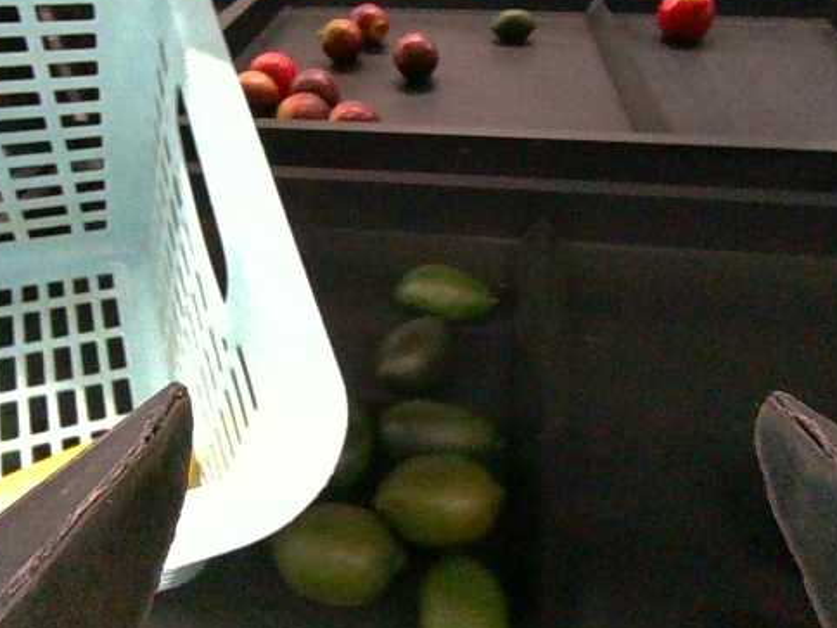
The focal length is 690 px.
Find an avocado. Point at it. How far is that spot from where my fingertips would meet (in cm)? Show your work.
Where the fingertips would meet: at (471, 413), depth ≈ 10.0 cm
Avocado: at (438, 497), depth ≈ 46.4 cm
Forward = object depth - fingertip depth = 46.4 - 10.0 = 36.4 cm
Right of the fingertips ≈ 0.6 cm
Down from the fingertips ≈ 13.8 cm
Total distance = √(forward² + right² + down²) = √(36.4² + 0.6² + 13.8²) = 38.9 cm
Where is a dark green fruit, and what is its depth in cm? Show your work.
Position in the image: (516, 28)
Opposite edges: (491, 28), (535, 28)
Apparent size = 535 - 491 = 44 px
True size ≈ 7.8 cm
Distance from the camera = focal length · true size / apparent size = 690 · 7.8 / 44 = 122.3 cm
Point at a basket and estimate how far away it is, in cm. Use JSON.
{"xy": [73, 147], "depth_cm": 36.8}
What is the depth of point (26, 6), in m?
0.31
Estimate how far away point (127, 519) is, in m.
0.08
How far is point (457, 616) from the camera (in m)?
0.41
